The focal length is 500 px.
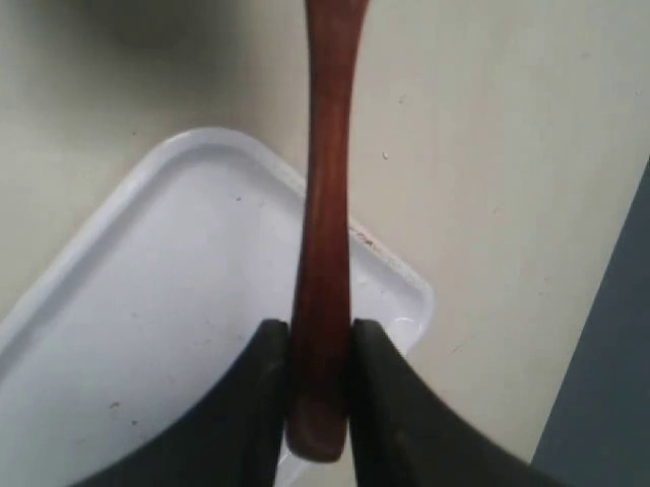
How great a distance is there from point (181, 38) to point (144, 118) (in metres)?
0.03

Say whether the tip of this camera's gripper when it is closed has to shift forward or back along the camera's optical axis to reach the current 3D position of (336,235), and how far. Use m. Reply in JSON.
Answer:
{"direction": "back", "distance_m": 0.020}

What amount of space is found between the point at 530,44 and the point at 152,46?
0.597ft

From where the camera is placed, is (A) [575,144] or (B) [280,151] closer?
(B) [280,151]

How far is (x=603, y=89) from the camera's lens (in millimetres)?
293

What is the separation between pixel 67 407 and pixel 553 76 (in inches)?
11.16

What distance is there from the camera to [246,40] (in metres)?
0.18

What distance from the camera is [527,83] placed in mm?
262

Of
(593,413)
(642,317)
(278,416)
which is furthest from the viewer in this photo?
(593,413)

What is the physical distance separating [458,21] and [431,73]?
25 mm

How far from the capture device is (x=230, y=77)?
0.616ft

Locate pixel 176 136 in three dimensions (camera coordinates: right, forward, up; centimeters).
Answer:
(-5.2, 17.8, 3.1)

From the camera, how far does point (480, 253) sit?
0.31 m

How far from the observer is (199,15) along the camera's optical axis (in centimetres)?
17.4

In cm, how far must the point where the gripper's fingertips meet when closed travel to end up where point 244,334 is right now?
13.0

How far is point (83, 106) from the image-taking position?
16.9cm

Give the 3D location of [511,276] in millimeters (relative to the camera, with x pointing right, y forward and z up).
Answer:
(124, 333, -36)

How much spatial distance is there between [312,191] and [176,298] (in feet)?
0.45

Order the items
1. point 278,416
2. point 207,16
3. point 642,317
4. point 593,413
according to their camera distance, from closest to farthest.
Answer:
point 278,416 → point 207,16 → point 642,317 → point 593,413

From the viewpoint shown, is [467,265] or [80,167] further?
[467,265]

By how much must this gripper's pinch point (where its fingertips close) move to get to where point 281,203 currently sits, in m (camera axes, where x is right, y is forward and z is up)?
(-0.018, 0.099, 0.040)

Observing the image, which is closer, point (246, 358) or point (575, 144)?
point (246, 358)

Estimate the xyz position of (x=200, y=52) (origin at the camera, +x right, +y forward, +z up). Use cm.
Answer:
(-4.4, 17.9, 6.1)

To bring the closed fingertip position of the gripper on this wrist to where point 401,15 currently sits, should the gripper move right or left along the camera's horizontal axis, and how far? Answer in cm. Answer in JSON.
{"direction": "right", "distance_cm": 3.3}

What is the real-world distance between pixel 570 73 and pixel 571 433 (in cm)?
32.3

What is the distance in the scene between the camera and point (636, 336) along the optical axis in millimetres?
379

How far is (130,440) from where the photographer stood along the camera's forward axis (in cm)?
23.8
